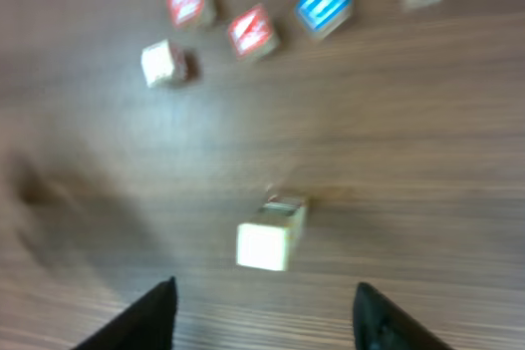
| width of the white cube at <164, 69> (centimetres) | 4.2 |
